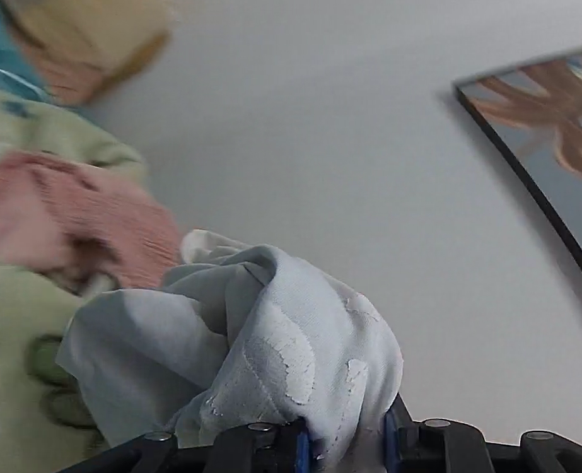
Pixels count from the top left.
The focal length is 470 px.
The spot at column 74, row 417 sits 29.8 cm from the camera.
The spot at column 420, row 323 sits 71.0 cm from the camera.
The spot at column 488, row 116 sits 91.5 cm from the camera.
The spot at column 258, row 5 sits 109.6 cm from the camera.
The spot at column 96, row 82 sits 89.7 cm from the camera.
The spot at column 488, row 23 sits 117.1 cm from the camera.
